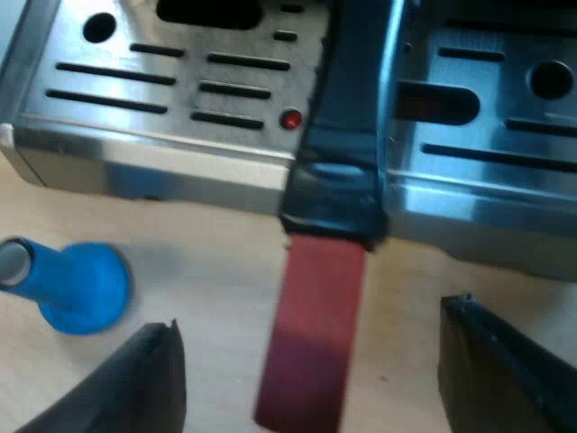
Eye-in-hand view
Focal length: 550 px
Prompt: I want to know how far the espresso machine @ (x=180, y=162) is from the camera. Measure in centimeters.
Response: around 26.2 cm

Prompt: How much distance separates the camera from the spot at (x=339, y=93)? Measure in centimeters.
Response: around 14.1 cm

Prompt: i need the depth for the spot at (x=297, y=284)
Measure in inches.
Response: around 5.3 in

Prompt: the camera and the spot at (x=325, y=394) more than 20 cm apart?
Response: no

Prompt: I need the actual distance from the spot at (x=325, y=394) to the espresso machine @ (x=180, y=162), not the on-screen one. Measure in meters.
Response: around 0.163 m

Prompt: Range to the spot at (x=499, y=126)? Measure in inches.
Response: around 9.4 in

